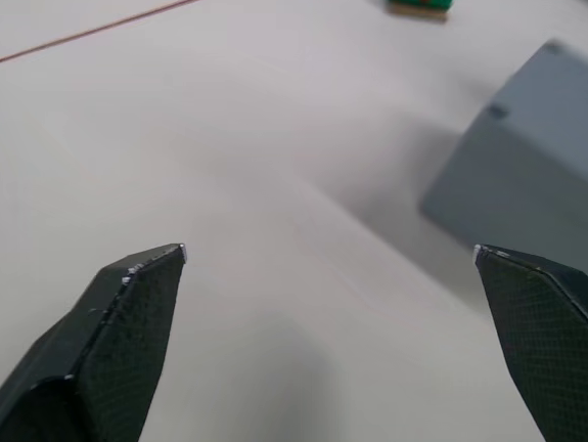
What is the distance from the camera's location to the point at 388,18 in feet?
0.946

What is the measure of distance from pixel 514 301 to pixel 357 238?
9.5 cm

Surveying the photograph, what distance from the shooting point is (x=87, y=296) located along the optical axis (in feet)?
0.216

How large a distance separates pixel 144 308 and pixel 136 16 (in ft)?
0.741

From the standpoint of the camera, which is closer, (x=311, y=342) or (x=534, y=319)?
(x=534, y=319)

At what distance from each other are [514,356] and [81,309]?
0.270 ft

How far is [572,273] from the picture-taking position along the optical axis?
7.1 cm

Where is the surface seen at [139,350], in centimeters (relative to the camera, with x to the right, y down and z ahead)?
(-2.7, 2.3, 7.0)

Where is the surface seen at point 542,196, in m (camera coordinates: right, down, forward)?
(0.089, -0.009, 0.143)

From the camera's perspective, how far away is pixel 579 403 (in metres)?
0.063

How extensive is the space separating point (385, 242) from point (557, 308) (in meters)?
0.107

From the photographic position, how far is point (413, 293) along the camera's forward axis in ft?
0.542

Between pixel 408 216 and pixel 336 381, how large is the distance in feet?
0.276

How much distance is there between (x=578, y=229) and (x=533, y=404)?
0.301ft

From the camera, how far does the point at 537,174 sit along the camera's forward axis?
14.0cm

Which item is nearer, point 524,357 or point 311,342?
point 524,357

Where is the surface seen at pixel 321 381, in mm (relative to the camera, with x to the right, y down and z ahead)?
(9, 53, 133)

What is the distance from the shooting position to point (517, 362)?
0.081 metres

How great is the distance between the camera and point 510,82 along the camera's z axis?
0.513 ft

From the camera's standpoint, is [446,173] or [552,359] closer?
[552,359]

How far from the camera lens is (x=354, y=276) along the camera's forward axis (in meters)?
0.165
